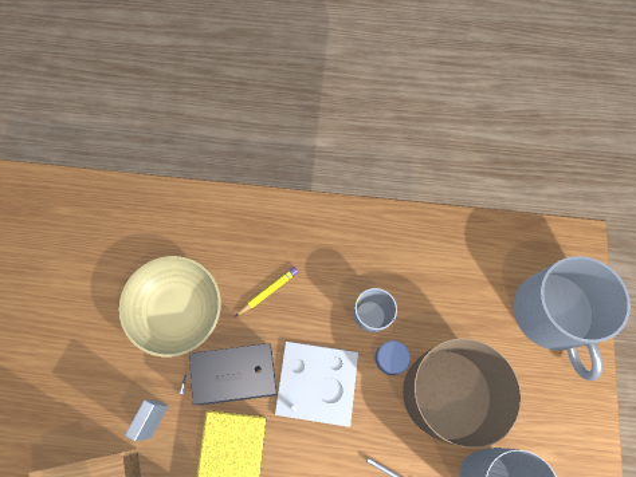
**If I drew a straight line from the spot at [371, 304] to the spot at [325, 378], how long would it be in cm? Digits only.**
10.1

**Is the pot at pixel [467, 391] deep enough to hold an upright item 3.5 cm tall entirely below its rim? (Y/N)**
Y.

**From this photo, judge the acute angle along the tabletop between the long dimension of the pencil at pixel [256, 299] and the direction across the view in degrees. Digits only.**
39

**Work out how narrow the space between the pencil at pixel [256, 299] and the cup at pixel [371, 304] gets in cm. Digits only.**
7.9

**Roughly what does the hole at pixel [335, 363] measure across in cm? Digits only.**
1.5

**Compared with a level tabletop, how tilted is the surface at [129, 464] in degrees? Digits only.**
89

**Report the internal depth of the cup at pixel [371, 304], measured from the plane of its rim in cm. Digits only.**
4.6

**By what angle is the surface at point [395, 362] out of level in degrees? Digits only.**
0

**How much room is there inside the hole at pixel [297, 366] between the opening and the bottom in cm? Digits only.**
0.4

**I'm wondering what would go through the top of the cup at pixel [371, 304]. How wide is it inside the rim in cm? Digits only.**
4.2

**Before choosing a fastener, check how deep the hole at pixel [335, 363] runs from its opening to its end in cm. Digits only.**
0.3

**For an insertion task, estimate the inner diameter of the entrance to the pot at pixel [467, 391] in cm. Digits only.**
10.3

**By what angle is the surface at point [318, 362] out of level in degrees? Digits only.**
0

